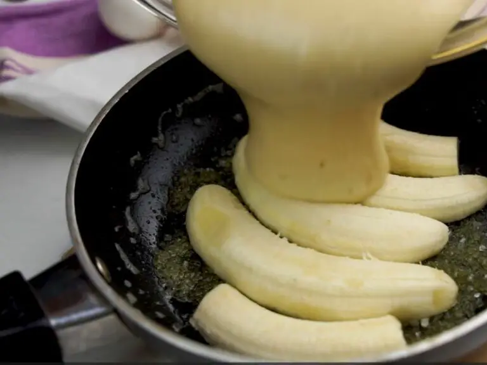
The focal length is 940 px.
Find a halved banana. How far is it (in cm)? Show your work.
Location: (307, 268)
Opposite edges: (188, 230), (445, 310)
Apparent size = √((445 − 188)² + (310 − 230)²) = 269 px
Real size ≈ 13.3 cm
Depth = focal length × real size / apparent size = 940 × 13.3 / 269 = 46.5 cm
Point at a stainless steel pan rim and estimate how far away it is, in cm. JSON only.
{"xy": [397, 355], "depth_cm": 40.1}
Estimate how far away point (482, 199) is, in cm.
51.9
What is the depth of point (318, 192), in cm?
49.3
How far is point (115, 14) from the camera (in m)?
0.635
